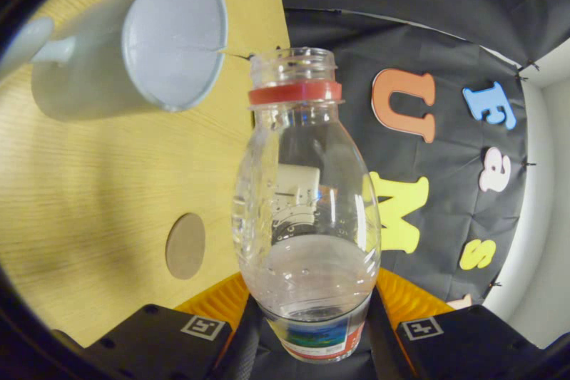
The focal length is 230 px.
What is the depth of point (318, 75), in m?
0.078
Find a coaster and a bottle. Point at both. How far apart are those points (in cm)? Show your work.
Coaster: pixel (186, 245), depth ≈ 33.5 cm
Bottle: pixel (307, 224), depth ≈ 8.0 cm
Offset in the image plane ≈ 24.0 cm
Depth offset = 33.5 - 8.0 = 25.5 cm
Distance = √(offset in the image plane² + depth offset²) = √(24.0² + 25.5²) = 35.0 cm
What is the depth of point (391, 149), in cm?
83.7
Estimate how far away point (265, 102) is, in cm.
7.8
